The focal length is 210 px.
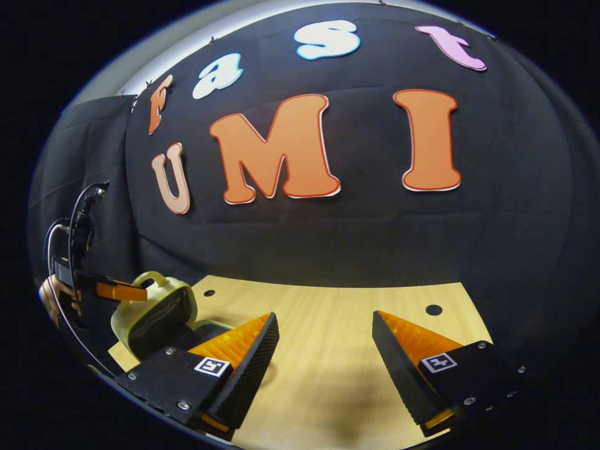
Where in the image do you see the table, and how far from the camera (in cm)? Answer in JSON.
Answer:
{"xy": [324, 374], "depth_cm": 33.0}

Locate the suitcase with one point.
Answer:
(159, 315)

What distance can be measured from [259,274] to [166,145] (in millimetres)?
697

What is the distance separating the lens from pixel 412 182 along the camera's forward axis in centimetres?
43.0

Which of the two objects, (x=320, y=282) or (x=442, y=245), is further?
(x=320, y=282)

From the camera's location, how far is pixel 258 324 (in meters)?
0.124

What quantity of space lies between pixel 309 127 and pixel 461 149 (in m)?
0.391

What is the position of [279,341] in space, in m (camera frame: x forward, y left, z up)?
(0.464, 0.064, -0.362)

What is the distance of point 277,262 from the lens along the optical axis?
0.684 m

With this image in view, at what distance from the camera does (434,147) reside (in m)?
0.370

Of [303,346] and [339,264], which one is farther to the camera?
[339,264]

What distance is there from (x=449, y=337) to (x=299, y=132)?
714 millimetres

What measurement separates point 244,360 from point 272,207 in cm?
52.1

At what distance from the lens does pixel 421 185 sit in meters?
0.424

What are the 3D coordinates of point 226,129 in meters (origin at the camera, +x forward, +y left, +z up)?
(0.504, 0.223, 0.318)

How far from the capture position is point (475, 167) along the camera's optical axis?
0.346 metres

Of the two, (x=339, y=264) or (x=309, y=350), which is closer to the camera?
(x=309, y=350)

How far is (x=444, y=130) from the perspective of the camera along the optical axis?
34.0 centimetres

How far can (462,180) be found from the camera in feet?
1.240
